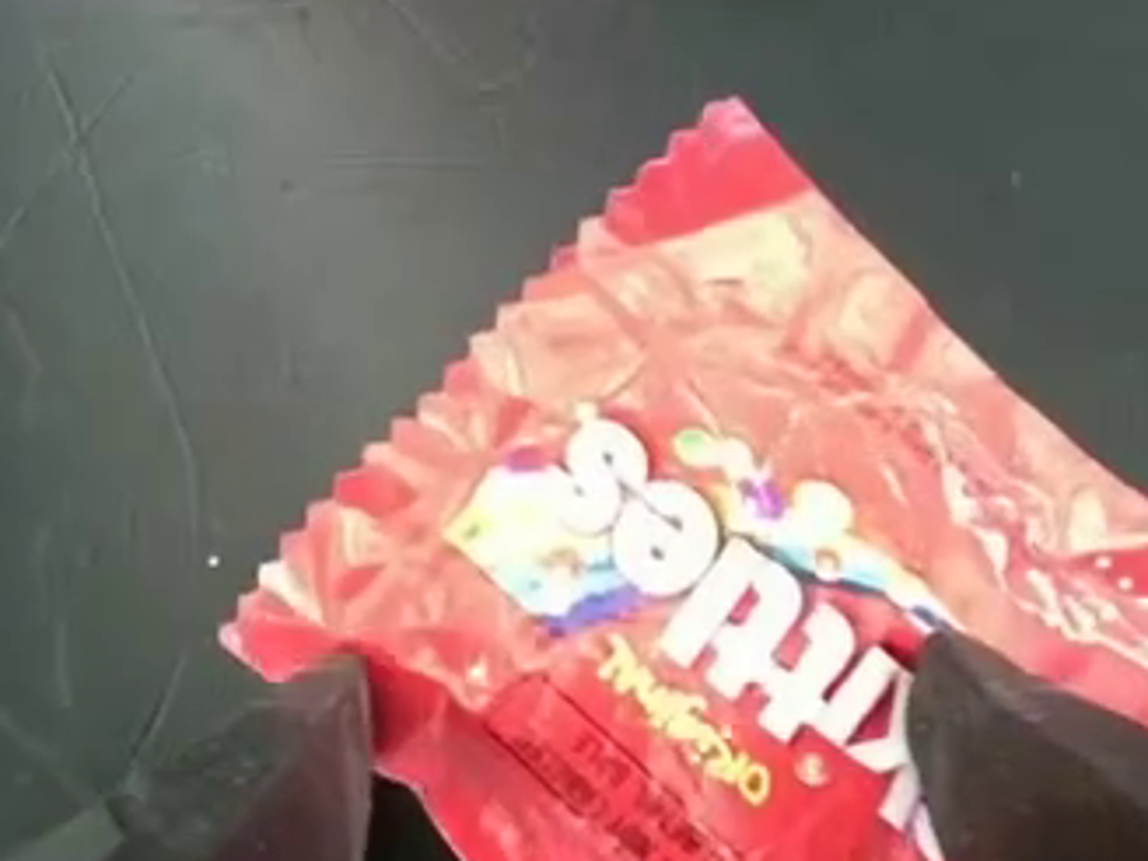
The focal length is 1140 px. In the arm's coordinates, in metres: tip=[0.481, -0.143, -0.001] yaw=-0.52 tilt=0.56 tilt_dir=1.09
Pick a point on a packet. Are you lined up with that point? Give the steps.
Packet: at (764, 670)
Where the gripper would land: (643, 714)
Gap right in the picture ≈ 0.011 m
Gap up in the picture ≈ 0.004 m
Picture right, in the arm's axes = (cos(yaw), sin(yaw)) = (cos(-0.52), sin(-0.52)) = (0.868, -0.497)
Picture up, in the arm's axes = (-sin(yaw), cos(yaw)) = (0.497, 0.868)
Move = gap right × picture right + gap up × picture up = 0.011 × (0.868, -0.497) + 0.004 × (0.497, 0.868) = (0.012, -0.002) m
New position = tip + move = (0.481, -0.143) + (0.012, -0.002) = (0.493, -0.145) m
Distance to move = √(0.012² + (-0.002)²) = 0.012 m
Lined up (within 0.02 m)? 0.012 < 0.02, so yes
